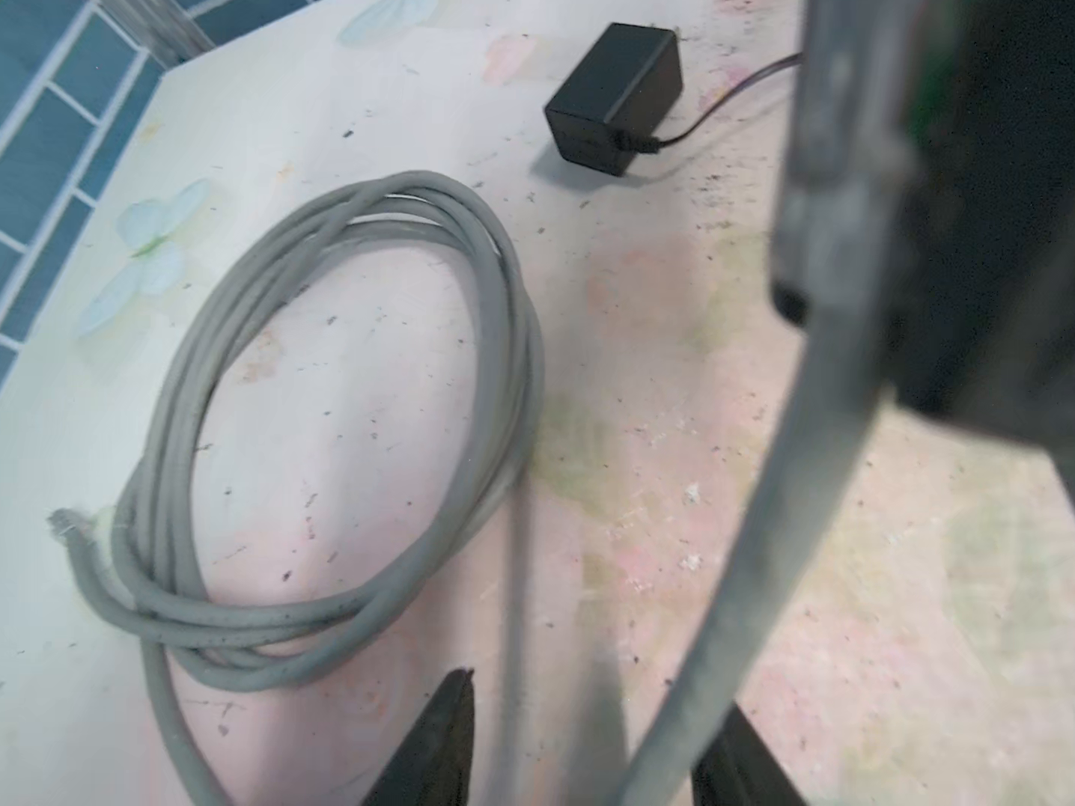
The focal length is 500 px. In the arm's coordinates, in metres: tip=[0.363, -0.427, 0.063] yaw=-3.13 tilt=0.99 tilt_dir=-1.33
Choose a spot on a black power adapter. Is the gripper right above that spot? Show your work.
Black power adapter: pixel (616, 96)
Going straight down, the gripper lands at: (629, 685)
Gap right in the picture ~ 0.012 m (measured parallel to the ground, though from here the point appears left of the landing spot)
Gap up in the picture ~ 0.186 m
Picture right, in the arm's axes = (cos(yaw), sin(yaw)) = (cos(-3.13), sin(-3.13)) = (-1.000, -0.012)
Picture up, in the arm's axes = (-sin(yaw), cos(yaw)) = (0.012, -1.000)
Move = gap right * picture right + gap up * picture up = 0.012 * (-1.000, -0.012) + 0.186 * (0.012, -1.000) = (-0.010, -0.186) m
Goal = tip + move = (0.363, -0.427) + (-0.010, -0.186) = (0.353, -0.613) m
Length of the move = sqrt((-0.010)**2 + (-0.186)**2) = 0.186 m
Lined up (within 0.02 m)? 0.186 >= 0.02, so no
